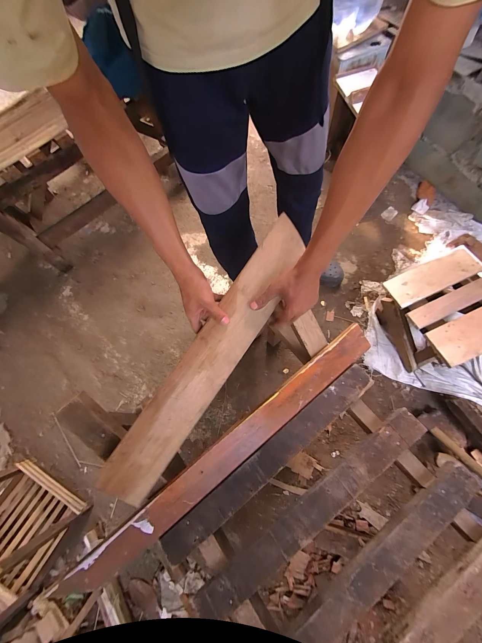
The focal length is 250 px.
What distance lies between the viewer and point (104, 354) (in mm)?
1083

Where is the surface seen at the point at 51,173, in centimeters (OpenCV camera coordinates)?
(-74.5, -58.3, 97.4)

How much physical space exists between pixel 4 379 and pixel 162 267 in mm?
819

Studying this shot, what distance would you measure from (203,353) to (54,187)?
5.630 ft

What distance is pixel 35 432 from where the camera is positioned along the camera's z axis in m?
0.95

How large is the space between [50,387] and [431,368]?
1.51 metres

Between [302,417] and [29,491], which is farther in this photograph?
[29,491]

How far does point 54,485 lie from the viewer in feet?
2.78

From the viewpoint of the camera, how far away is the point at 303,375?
0.62 meters

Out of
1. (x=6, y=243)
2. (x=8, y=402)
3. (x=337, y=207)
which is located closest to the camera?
(x=337, y=207)

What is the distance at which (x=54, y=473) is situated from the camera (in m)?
0.93

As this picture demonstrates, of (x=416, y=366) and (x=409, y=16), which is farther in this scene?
(x=416, y=366)

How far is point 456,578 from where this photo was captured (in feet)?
1.64

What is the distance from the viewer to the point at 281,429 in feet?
2.01

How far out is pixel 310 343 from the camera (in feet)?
2.08

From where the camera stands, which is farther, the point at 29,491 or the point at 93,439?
the point at 29,491

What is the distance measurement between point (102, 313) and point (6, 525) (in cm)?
79.9

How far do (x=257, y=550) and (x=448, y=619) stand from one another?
378mm

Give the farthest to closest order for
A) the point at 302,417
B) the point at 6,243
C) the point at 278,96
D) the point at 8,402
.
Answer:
the point at 6,243 > the point at 8,402 > the point at 302,417 > the point at 278,96

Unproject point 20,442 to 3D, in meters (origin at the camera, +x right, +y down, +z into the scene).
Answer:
(-0.850, 0.467, 0.953)

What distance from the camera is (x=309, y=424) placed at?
60.3 cm

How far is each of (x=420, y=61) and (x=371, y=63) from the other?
1.35 metres

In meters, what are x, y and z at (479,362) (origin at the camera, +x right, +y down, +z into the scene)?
(0.867, 0.150, 0.901)
